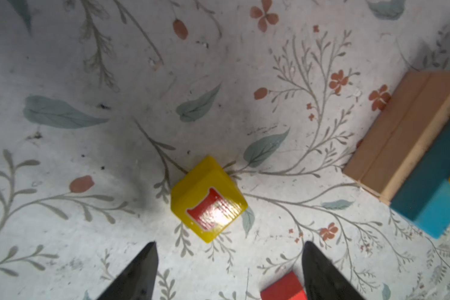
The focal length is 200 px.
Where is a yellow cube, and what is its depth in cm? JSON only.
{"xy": [208, 201], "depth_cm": 9.9}
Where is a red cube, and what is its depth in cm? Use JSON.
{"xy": [284, 298], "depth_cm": 14.3}
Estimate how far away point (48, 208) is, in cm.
9.9
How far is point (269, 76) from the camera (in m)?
0.110
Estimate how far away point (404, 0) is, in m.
0.119
